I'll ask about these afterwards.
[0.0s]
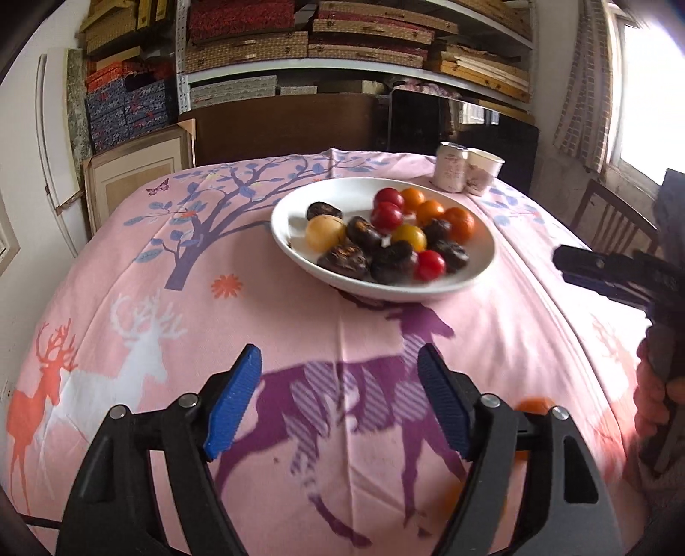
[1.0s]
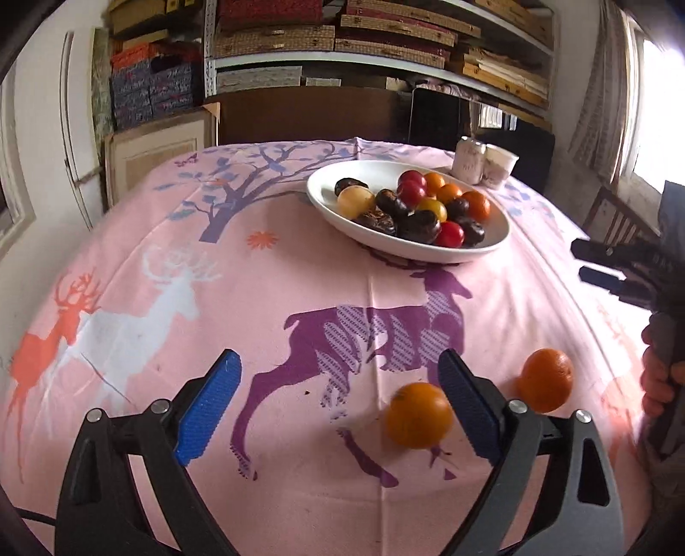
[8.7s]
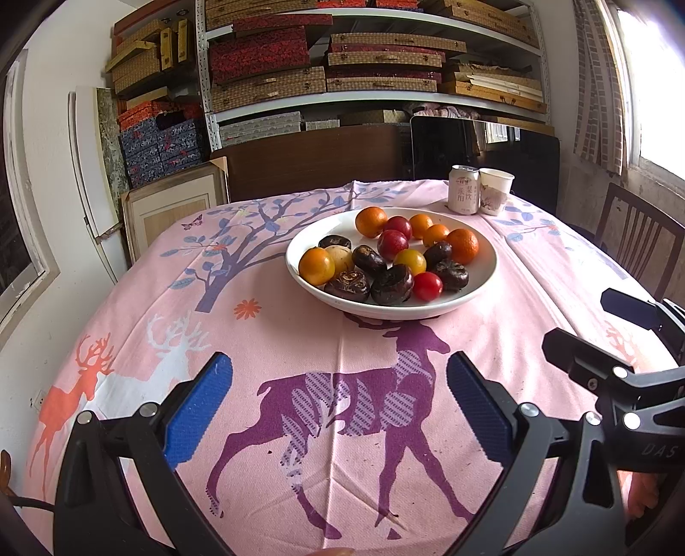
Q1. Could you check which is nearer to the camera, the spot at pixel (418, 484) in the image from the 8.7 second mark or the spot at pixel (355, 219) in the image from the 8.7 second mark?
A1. the spot at pixel (418, 484) in the image from the 8.7 second mark

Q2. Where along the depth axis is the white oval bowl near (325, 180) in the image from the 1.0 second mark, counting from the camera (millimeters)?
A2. about 331 mm

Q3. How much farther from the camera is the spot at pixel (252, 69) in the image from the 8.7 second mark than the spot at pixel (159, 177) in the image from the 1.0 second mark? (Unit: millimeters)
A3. 390 mm

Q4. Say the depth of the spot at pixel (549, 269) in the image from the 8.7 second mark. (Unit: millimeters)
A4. about 283 mm

